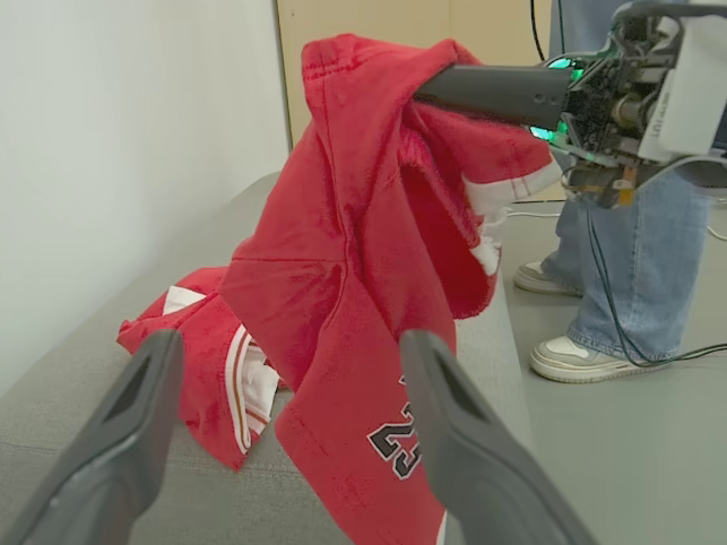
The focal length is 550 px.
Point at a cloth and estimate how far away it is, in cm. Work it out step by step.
Pixel: (365, 262)
Endpoints: (232, 262), (454, 330)
Size in pixels = √((454 - 232)² + (330 - 262)²) = 232 px
Physical size ≈ 12.0 cm
Depth = focal length × physical size / size in pixels = 550 × 12.0 / 232 = 28.4 cm
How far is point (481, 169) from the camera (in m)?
0.246
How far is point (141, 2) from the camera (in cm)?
117.0
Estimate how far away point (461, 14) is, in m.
2.130
